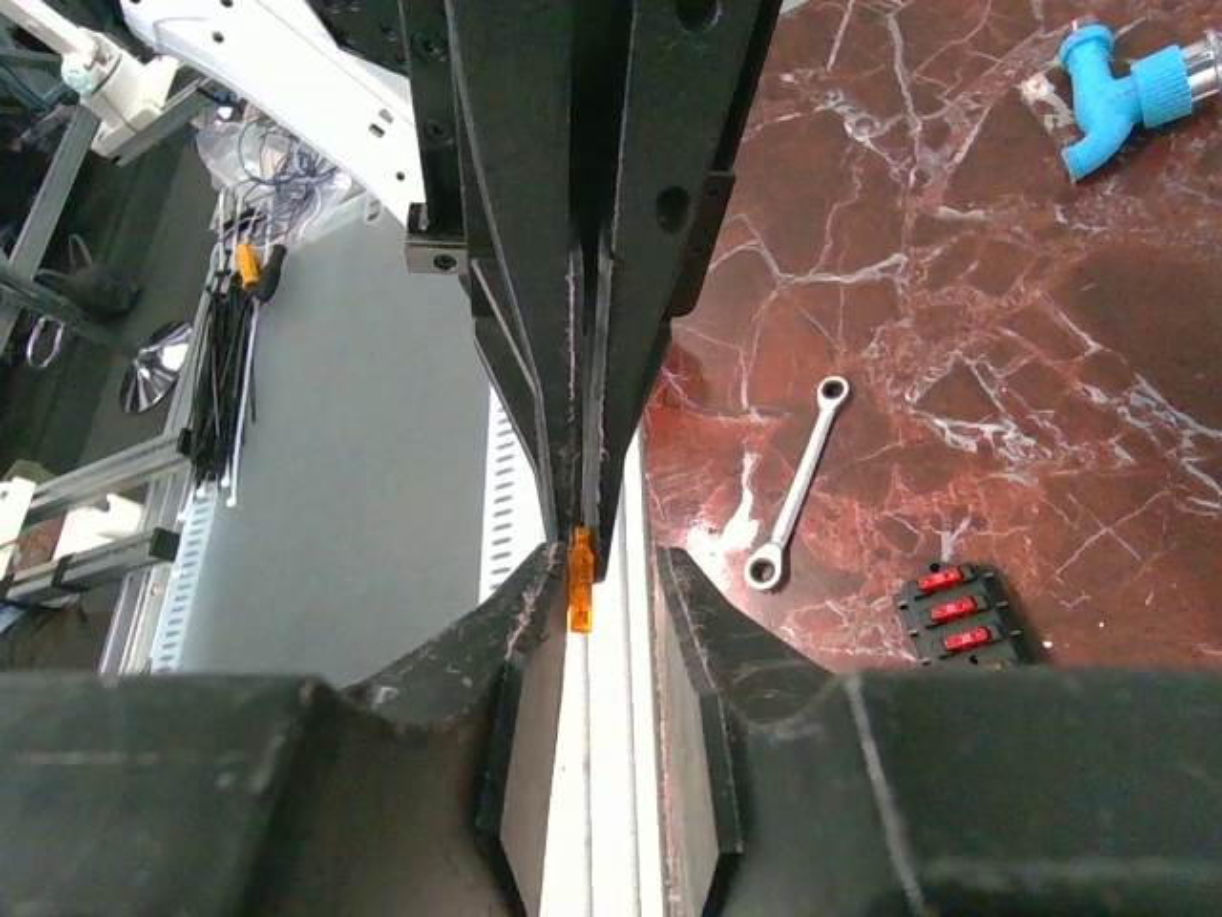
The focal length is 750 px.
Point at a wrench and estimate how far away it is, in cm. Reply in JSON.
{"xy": [766, 564], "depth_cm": 43.2}
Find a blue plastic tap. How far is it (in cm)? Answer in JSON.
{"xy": [1159, 90], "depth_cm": 40.2}
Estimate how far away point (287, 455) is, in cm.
70.9
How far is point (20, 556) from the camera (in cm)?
85.6
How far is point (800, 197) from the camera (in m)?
0.534
